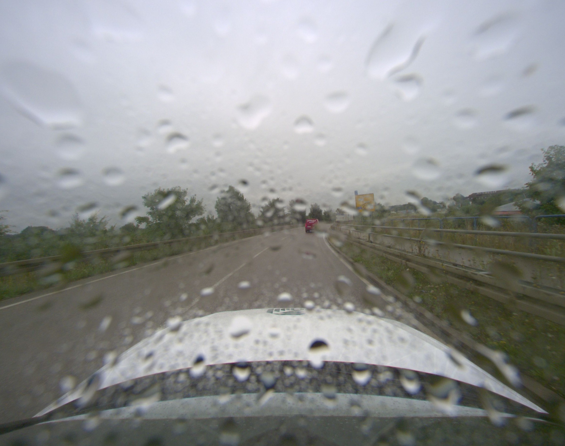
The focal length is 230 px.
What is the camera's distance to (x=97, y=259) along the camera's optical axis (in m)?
7.38

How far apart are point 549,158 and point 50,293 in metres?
20.5

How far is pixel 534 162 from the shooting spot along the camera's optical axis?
12.3m

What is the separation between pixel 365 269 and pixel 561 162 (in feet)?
41.2

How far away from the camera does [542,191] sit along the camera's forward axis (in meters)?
11.3

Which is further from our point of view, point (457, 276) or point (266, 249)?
point (266, 249)

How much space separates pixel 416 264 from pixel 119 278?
7622 mm

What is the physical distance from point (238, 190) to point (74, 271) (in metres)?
26.8

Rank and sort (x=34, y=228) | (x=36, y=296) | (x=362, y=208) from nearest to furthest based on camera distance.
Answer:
(x=36, y=296), (x=34, y=228), (x=362, y=208)

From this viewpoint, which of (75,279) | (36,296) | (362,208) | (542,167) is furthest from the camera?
(362,208)

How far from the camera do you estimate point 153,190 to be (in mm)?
17394

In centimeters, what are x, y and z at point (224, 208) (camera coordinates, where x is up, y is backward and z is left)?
(196, -3143, 803)

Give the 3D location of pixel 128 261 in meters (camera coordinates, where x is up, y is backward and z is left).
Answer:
(-1.42, -8.68, 5.84)

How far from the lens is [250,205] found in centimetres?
3347

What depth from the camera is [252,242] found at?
17.2 metres

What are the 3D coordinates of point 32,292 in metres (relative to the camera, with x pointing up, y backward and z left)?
(-1.59, -5.29, 5.78)

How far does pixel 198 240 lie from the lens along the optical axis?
15064mm

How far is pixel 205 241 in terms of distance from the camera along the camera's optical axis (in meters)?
14.9

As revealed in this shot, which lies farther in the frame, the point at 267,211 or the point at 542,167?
the point at 267,211

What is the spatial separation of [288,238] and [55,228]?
15863mm

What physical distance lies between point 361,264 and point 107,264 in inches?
331

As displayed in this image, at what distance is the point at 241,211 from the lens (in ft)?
103

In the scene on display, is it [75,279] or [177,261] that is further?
[177,261]
